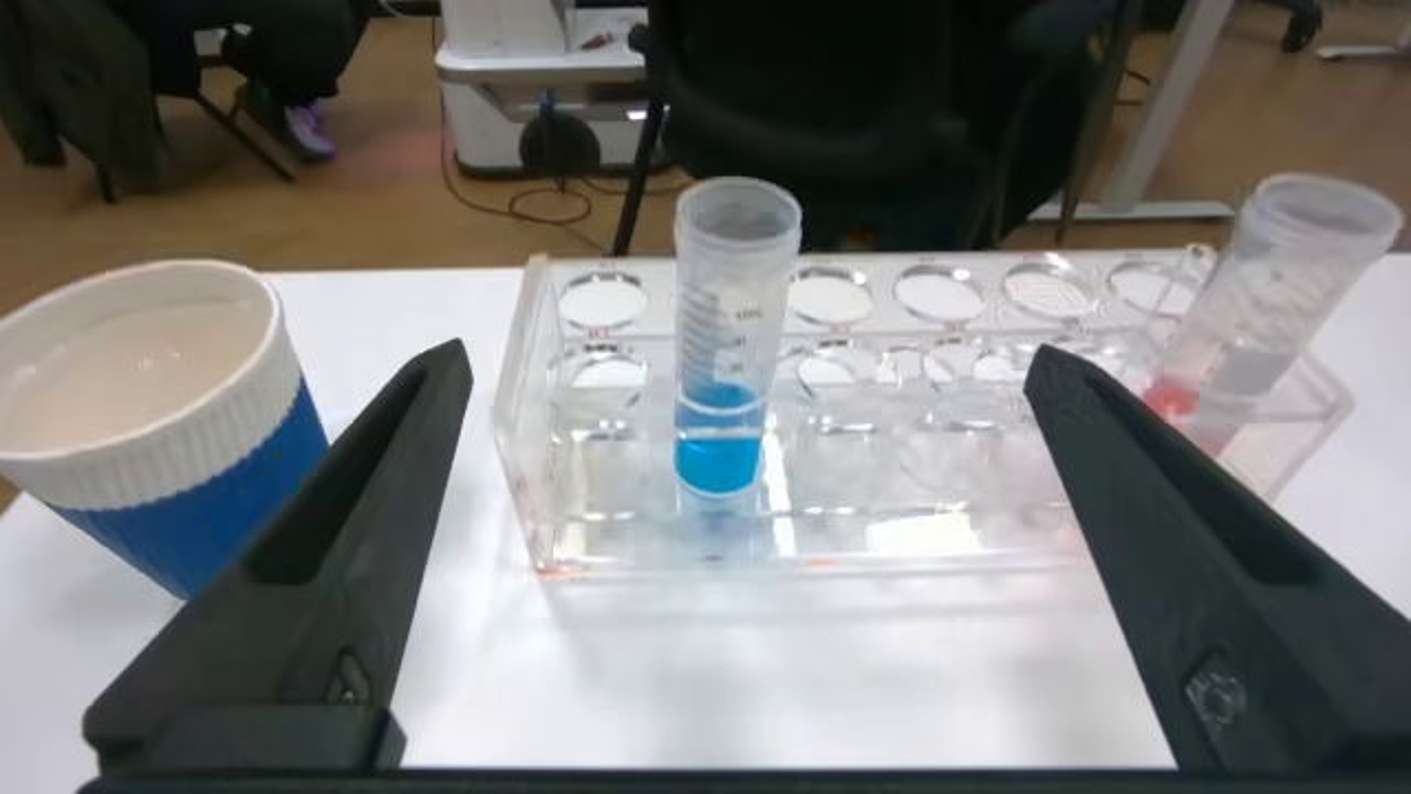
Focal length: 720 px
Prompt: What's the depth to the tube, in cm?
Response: 18.0cm

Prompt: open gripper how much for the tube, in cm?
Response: 2.7cm

